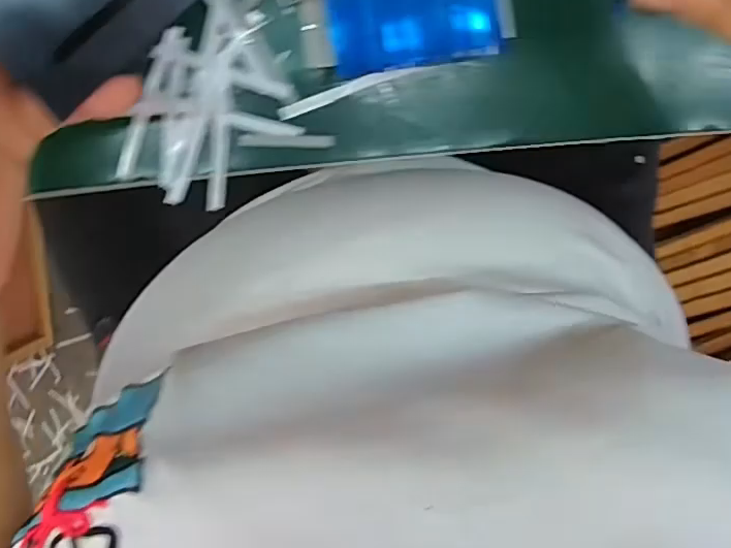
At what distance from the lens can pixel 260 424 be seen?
172mm

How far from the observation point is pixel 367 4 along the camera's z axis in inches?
8.87

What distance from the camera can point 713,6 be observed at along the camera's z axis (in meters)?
0.165

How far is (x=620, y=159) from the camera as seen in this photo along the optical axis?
435 mm

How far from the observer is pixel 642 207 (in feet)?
1.484
